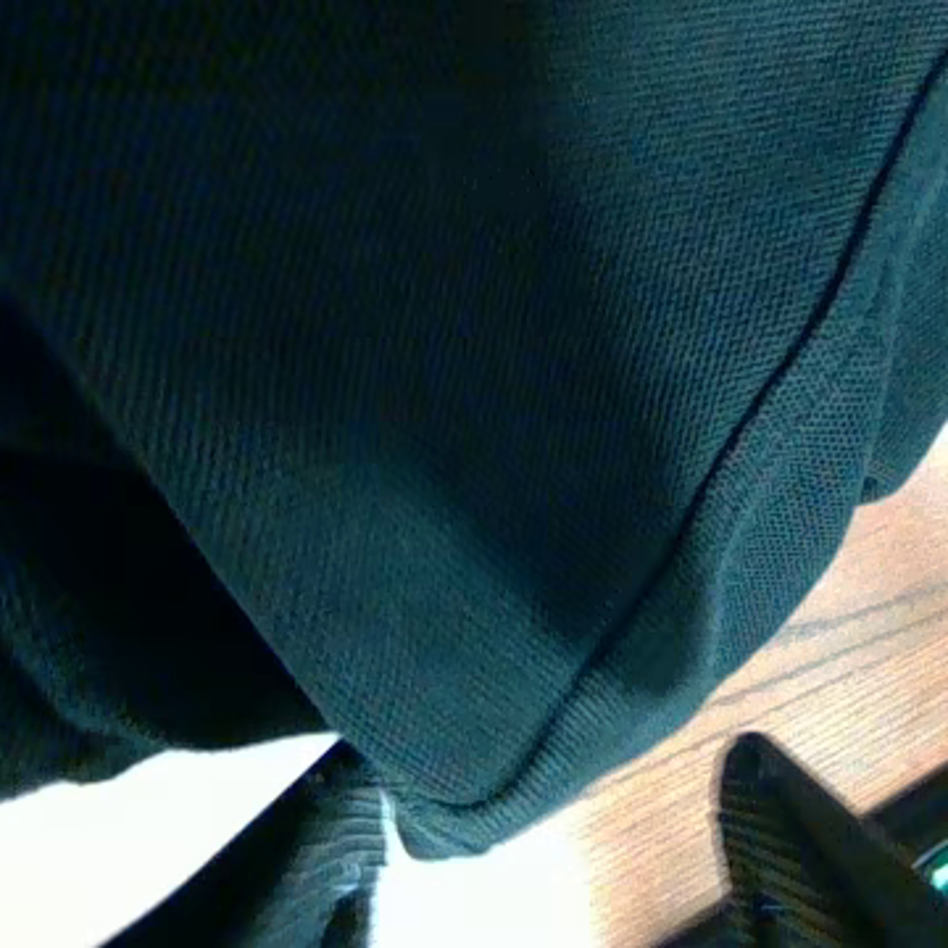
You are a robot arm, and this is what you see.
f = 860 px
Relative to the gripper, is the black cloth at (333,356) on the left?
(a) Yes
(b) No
(a) Yes
